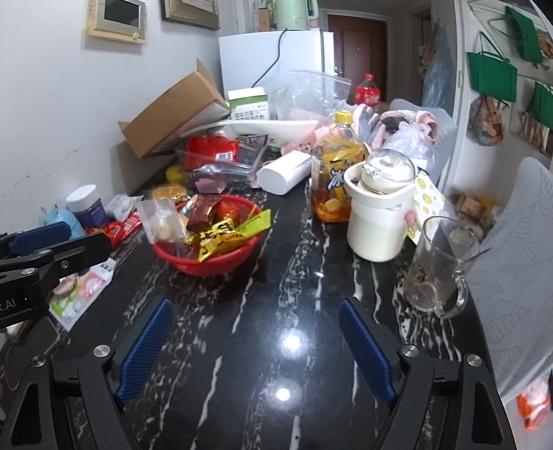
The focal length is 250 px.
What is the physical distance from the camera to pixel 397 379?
0.214ft

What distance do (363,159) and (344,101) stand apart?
329mm

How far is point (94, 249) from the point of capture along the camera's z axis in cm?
11.7

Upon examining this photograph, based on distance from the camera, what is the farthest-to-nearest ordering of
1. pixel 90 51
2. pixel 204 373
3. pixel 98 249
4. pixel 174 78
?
1. pixel 174 78
2. pixel 90 51
3. pixel 204 373
4. pixel 98 249

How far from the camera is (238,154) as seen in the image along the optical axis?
58.9cm

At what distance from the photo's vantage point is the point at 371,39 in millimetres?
2760

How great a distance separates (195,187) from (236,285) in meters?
0.330

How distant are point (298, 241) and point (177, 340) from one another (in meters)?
0.249

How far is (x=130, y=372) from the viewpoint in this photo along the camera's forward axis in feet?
0.209

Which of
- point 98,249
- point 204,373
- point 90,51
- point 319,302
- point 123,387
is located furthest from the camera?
point 90,51

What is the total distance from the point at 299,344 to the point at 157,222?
249 mm

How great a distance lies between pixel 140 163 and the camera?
2.105ft

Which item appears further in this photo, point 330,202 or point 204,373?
point 330,202

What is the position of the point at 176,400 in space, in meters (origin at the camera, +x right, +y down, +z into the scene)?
(-0.103, 0.190, 0.202)

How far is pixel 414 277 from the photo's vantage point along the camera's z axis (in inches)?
11.06

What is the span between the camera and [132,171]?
24.06 inches

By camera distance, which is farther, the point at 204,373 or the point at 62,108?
the point at 62,108

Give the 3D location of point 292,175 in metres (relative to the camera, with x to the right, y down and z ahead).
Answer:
(0.037, -0.108, 0.539)

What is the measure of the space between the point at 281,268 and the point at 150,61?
2.422 feet

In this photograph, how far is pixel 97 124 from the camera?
17.59 inches

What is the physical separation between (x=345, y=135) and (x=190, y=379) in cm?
41.4

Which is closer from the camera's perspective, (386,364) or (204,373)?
(386,364)

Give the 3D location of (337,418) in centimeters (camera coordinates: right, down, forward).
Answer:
(6.6, 19.5, 19.0)
